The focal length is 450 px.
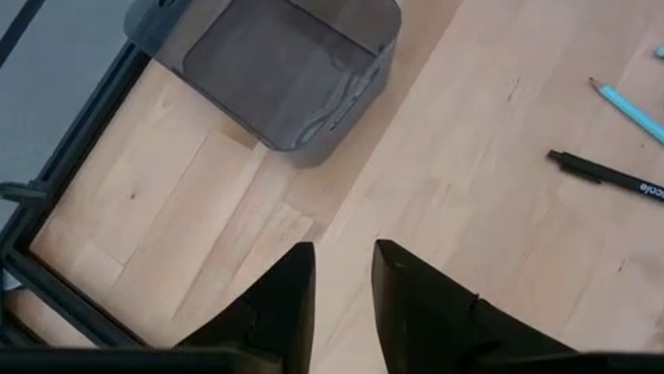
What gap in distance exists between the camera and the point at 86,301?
1.235 feet

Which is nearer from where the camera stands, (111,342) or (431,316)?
(431,316)

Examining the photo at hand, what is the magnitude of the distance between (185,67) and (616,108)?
0.370 meters

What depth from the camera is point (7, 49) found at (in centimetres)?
155.1

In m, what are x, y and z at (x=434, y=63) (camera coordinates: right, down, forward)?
(0.086, -0.106, 0.389)

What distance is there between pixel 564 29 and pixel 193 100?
0.327 metres

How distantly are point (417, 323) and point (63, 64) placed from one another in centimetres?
177.8

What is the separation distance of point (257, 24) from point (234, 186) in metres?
0.157

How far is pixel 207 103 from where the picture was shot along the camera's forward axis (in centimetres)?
41.2

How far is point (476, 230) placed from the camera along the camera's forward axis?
355 millimetres

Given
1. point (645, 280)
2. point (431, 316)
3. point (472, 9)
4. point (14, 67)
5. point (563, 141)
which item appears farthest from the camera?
point (14, 67)

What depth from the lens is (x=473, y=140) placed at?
37.1 centimetres

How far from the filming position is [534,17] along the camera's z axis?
0.386 meters

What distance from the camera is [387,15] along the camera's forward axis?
335 mm

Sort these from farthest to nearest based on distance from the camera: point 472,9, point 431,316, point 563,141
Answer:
point 472,9
point 563,141
point 431,316

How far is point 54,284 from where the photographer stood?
37.4cm

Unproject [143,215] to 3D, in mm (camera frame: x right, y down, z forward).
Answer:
(-172, 26, 396)

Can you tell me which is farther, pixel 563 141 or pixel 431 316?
pixel 563 141

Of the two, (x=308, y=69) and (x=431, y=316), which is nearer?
(x=431, y=316)

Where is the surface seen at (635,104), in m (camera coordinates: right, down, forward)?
(0.232, -0.063, 0.359)

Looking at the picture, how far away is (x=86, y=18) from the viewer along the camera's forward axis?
153.2cm

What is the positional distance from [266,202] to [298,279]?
30.4 centimetres

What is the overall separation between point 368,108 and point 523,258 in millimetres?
170
